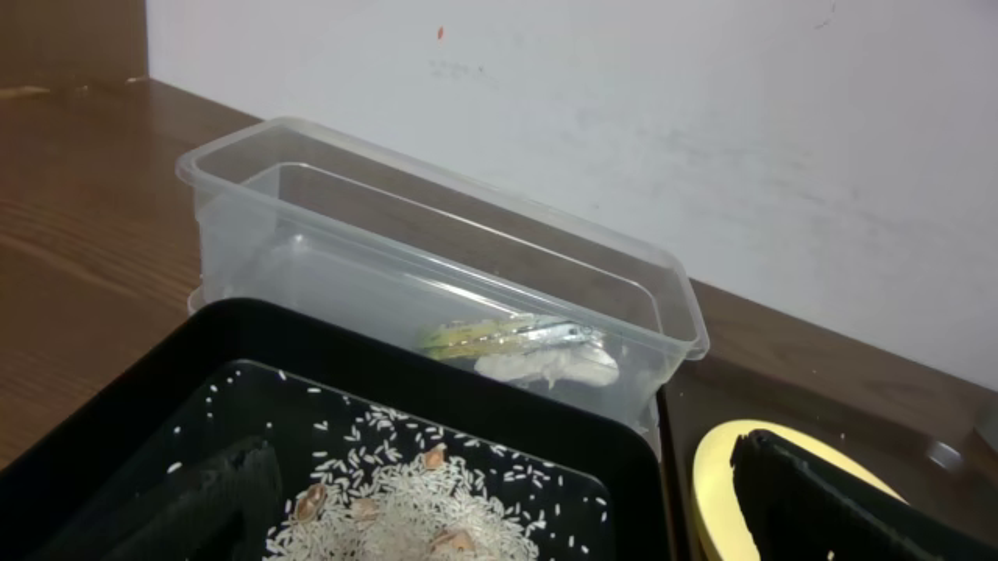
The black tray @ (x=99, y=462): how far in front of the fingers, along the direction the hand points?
0.086 m.
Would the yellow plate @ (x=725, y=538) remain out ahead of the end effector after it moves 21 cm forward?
No
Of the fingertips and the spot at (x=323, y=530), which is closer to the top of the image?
The fingertips are nearer the top of the image than the spot at (x=323, y=530).
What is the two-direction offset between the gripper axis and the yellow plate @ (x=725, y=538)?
The gripper should go 0.133 m right and 0.196 m down.
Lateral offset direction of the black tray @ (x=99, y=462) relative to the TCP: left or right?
Left, that's it.
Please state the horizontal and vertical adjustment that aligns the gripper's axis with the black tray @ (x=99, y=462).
In the gripper frame, pointing the fingers straight at the black tray @ (x=99, y=462) calls for a shift of 0.171 m left and 0.090 m down.
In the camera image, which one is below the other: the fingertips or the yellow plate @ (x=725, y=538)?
The yellow plate @ (x=725, y=538) appears below the fingertips in the camera image.
